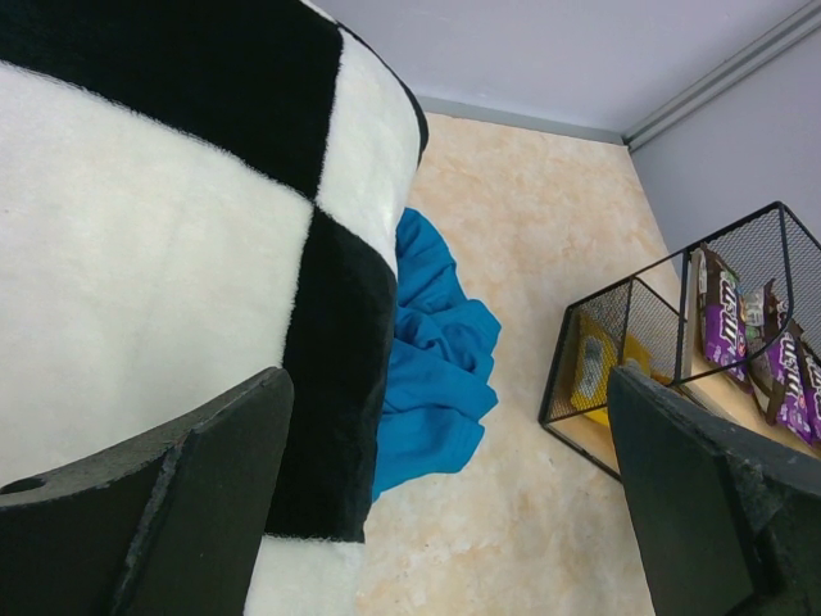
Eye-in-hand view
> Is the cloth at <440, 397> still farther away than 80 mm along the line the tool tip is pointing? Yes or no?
yes
